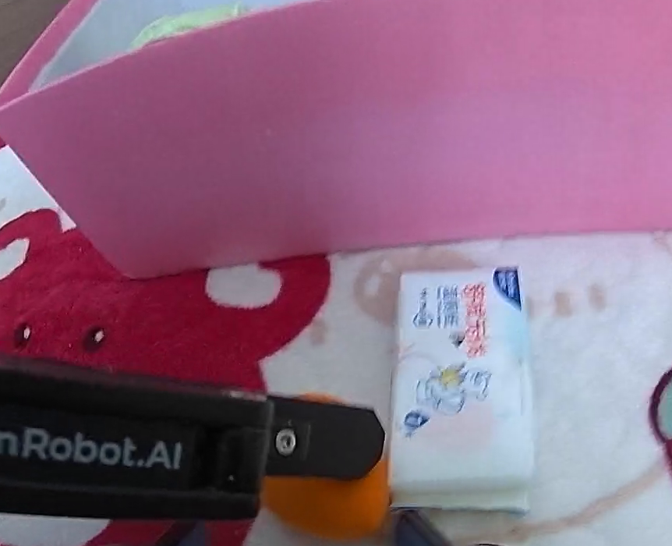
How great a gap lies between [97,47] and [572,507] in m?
0.28

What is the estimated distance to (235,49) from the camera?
0.544 feet

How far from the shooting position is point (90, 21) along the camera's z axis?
252mm

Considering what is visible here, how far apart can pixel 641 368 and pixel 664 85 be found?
9.3cm

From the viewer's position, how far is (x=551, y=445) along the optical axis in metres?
0.17

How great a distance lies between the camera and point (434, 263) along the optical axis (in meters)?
0.23

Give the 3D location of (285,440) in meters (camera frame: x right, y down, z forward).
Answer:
(-0.010, 0.034, 0.115)

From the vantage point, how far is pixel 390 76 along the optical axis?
17.1cm

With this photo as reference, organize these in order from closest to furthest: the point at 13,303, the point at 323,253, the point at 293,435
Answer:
the point at 293,435
the point at 323,253
the point at 13,303

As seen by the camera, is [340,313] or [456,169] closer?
[456,169]

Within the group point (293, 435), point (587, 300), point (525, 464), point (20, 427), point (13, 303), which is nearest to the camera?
point (20, 427)

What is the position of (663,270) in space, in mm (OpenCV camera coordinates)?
(123, -7, 195)

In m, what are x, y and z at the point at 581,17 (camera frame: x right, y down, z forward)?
(0.070, -0.077, 0.146)

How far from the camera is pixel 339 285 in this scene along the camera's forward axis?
0.23 m

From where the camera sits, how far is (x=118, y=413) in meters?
0.07

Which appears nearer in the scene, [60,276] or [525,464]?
[525,464]

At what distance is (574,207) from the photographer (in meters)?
0.20

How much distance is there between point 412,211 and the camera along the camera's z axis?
21.8 cm

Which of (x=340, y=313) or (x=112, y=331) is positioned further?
(x=112, y=331)

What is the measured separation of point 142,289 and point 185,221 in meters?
0.05

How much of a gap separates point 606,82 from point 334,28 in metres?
0.08

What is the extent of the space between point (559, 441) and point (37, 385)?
0.15 metres

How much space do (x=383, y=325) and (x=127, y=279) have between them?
5.03 inches
